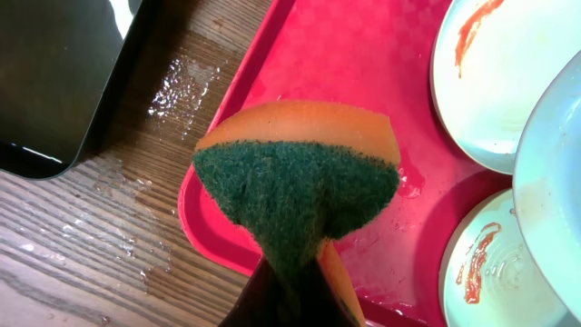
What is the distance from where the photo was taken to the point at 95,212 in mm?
222

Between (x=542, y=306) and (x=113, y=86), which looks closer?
(x=113, y=86)

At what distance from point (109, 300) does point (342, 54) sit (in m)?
0.270

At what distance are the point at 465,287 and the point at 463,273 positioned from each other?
0.047 ft

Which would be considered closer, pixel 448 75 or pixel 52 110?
pixel 52 110

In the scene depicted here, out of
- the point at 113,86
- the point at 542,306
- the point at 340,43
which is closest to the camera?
the point at 113,86

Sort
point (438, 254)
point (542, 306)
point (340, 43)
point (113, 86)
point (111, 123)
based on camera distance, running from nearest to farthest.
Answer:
point (113, 86), point (111, 123), point (340, 43), point (438, 254), point (542, 306)

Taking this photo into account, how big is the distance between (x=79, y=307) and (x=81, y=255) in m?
0.041

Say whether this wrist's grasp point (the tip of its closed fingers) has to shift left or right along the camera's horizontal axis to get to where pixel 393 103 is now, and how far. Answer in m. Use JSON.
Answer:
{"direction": "right", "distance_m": 0.088}

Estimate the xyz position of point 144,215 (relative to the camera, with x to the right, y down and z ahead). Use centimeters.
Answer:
(-11.4, 4.0, 22.8)

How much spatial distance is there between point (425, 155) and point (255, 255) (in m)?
0.170

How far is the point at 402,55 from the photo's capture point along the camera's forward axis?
9.77 inches

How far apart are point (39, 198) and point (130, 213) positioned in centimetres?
6.4

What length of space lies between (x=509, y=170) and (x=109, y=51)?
0.338 m

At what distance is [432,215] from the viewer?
0.265 metres

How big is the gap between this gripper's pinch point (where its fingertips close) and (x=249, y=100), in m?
0.163

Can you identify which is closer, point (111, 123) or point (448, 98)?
point (111, 123)

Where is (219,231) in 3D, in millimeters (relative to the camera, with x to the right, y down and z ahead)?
(-57, 53, 235)

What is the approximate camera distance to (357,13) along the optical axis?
0.239 meters

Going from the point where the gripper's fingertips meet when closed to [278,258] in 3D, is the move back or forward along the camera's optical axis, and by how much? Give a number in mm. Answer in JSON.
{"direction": "back", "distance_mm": 17}

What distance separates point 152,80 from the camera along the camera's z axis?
22.0 centimetres

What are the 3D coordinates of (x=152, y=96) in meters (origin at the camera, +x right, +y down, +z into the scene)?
(-0.104, -0.051, 0.221)

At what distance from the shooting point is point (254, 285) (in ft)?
0.237

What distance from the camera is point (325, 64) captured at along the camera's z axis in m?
0.239

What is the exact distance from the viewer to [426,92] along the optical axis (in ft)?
0.833

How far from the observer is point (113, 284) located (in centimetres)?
22.9

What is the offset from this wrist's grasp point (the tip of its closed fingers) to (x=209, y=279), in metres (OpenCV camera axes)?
(-0.066, 0.060, 0.145)
